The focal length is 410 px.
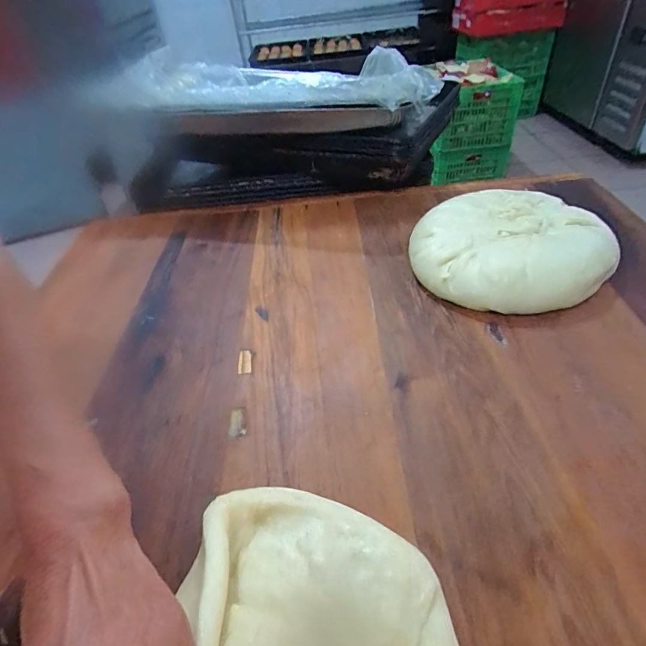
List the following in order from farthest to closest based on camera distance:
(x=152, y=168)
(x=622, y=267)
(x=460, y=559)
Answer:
(x=152, y=168) > (x=622, y=267) > (x=460, y=559)

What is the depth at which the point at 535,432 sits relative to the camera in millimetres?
397

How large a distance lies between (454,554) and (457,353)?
0.705 feet

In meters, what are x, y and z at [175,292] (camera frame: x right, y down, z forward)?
(-0.219, -0.045, 0.613)

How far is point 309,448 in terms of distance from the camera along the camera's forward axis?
1.308 ft

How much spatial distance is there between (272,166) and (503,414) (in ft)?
2.030

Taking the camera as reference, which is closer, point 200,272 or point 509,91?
point 200,272

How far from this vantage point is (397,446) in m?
0.395

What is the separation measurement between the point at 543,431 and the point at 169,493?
353 mm

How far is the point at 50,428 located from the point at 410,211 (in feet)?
2.001

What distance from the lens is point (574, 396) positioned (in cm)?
42.5

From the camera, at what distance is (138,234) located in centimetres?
74.6

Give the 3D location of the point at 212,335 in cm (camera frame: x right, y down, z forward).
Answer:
(-14.0, 1.6, 52.8)

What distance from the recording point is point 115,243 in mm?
733

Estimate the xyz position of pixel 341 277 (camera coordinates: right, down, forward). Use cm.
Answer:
(2.7, -6.6, 59.9)

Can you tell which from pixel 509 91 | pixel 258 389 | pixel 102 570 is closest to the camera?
pixel 102 570

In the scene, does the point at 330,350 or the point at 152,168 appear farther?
the point at 152,168

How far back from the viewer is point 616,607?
0.950 feet

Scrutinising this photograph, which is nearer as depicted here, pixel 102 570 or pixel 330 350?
pixel 102 570

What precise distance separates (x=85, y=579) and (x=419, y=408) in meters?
0.311

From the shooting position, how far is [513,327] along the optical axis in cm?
49.5

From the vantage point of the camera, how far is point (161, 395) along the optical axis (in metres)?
0.459

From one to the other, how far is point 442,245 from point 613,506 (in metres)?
0.340
